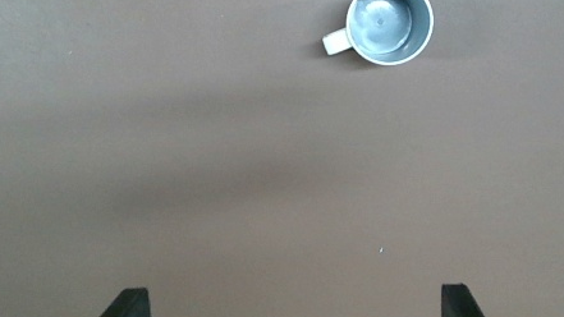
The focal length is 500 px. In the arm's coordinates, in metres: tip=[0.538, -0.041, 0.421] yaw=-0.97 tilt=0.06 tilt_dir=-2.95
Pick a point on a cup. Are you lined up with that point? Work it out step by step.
Cup: pixel (388, 28)
Spot straight below the gripper: (326, 101)
Error right in the image ≈ 0.071 m
Error up in the image ≈ 0.084 m
Image right, in the arm's axes = (cos(yaw), sin(yaw)) = (cos(-0.97), sin(-0.97)) = (0.565, -0.825)
Image up, in the arm's axes = (-sin(yaw), cos(yaw)) = (0.825, 0.565)
Move = error right × image right + error up × image up = 0.071 × (0.565, -0.825) + 0.084 × (0.825, 0.565) = (0.109, -0.011) m
Target = tip + move = (0.538, -0.041) + (0.109, -0.011) = (0.647, -0.052) m
Length of the move = √(0.109² + (-0.011)²) = 0.110 m
Lined up (within 0.02 m)? 0.110 ≥ 0.02, so no
